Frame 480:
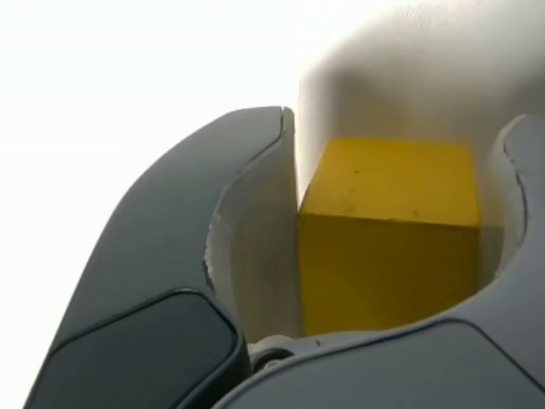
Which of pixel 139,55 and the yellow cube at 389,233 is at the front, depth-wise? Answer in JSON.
{"estimate": "yellow cube at 389,233"}

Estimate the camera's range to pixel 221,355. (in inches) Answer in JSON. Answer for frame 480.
{"estimate_in": 2.7}

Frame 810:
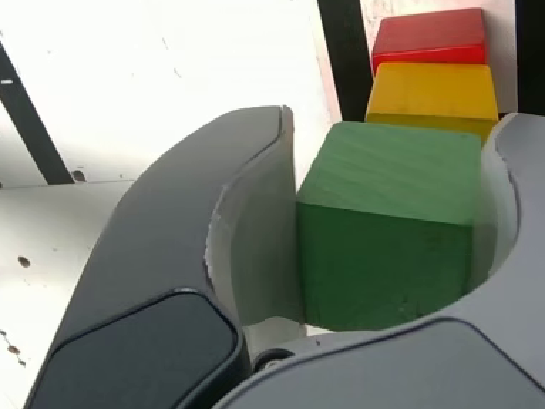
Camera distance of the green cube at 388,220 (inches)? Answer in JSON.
{"estimate_in": 4.5}

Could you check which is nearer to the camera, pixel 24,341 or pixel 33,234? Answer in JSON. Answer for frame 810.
{"estimate": "pixel 33,234"}

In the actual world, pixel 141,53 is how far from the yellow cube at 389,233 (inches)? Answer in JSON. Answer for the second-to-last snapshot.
{"estimate_in": 4.2}

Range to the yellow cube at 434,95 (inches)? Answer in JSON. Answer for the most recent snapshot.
{"estimate_in": 6.9}

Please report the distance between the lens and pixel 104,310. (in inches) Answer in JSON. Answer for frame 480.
{"estimate_in": 3.0}

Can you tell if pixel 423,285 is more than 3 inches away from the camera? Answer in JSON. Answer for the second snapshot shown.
{"estimate": true}

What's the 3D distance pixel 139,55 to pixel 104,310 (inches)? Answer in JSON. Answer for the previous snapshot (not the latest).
{"estimate_in": 4.7}

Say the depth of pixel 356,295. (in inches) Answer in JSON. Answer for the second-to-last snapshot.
{"estimate_in": 4.8}

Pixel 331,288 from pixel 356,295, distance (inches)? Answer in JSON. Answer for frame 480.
{"estimate_in": 0.2}

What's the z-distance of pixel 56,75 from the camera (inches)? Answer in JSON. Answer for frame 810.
{"estimate_in": 11.5}

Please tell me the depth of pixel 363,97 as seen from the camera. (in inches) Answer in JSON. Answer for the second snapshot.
{"estimate_in": 10.0}

